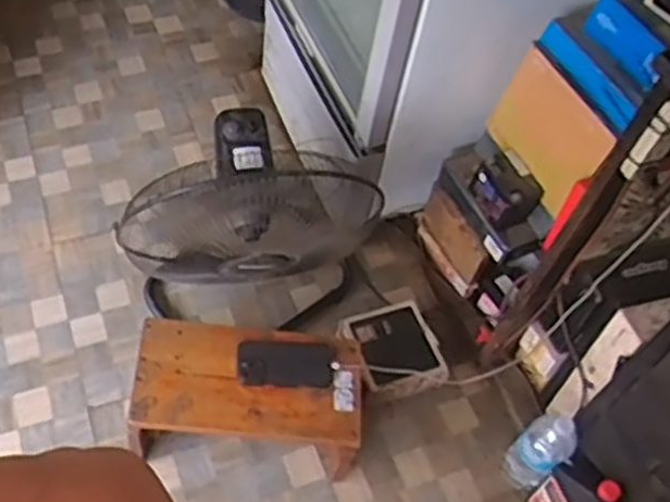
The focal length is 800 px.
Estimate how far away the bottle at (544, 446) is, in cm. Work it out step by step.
Edges: (507, 475), (573, 421)
Real size ≈ 15.8 cm
Size in the image = √((573 − 507)² + (475 − 421)²) = 85 px
Depth = focal length × real size / size in the image = 800 × 15.8 / 85 = 148.7 cm
